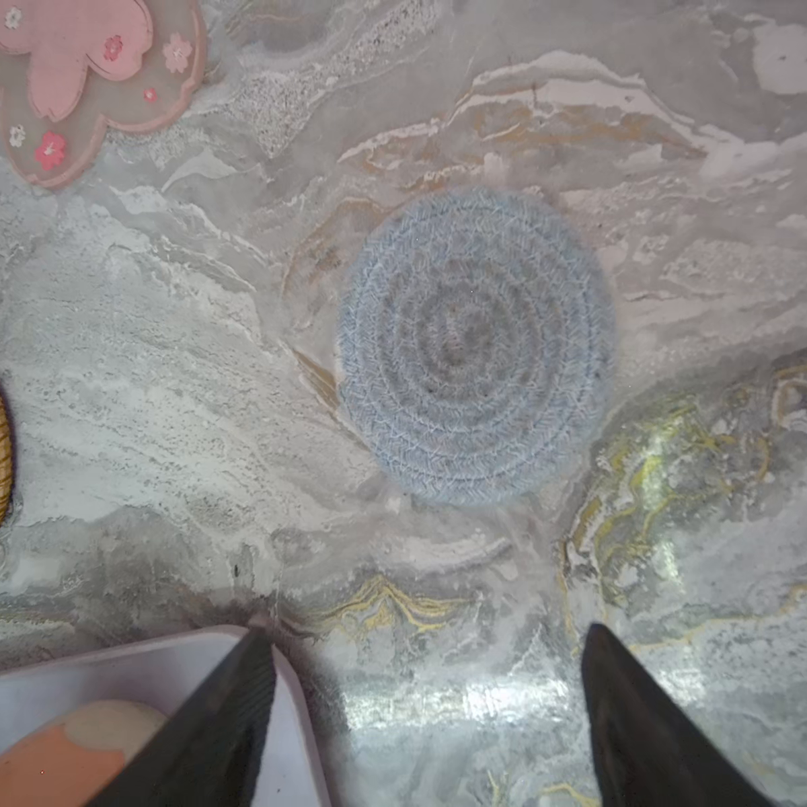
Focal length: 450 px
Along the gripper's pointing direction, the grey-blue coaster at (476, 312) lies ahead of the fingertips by 101 mm.
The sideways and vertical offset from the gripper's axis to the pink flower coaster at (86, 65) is 159 mm to the left and 122 mm up.
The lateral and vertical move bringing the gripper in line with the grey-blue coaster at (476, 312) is 19 mm to the right and 39 mm up.
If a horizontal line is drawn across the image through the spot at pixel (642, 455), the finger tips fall below it.
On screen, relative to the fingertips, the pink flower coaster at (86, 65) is higher.
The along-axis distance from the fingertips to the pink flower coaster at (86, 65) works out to 190 mm.
